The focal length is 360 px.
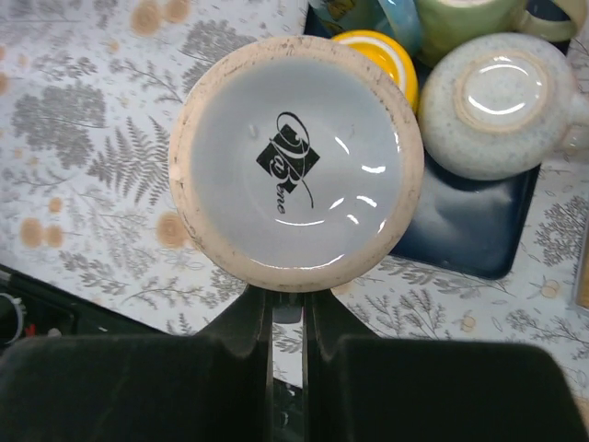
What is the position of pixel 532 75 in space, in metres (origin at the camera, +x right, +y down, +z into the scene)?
(0.141, -0.088, 0.212)

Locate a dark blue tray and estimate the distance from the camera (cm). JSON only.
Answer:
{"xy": [469, 230], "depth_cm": 30.4}

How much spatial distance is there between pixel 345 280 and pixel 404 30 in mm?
218

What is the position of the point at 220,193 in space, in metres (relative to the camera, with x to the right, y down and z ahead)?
(-0.020, -0.008, 0.095)

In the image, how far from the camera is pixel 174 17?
38.8cm

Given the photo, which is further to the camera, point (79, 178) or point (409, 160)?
point (79, 178)

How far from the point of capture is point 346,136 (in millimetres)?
96

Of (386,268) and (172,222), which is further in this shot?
(172,222)

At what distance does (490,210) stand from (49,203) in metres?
0.497

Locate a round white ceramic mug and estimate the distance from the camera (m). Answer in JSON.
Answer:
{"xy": [296, 166], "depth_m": 0.098}

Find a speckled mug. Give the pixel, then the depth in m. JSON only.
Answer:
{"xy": [497, 101], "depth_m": 0.217}

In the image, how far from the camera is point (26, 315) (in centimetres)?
45.8

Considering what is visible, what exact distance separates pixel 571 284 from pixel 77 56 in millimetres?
562

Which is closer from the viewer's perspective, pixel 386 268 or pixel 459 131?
pixel 459 131

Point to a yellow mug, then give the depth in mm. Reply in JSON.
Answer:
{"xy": [382, 51], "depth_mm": 241}

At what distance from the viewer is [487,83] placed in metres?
0.219

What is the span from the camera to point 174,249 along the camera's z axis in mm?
397

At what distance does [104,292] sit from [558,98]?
467mm

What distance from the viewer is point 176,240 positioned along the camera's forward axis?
0.396 metres

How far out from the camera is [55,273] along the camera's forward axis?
0.452 metres

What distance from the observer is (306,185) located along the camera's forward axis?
0.099m
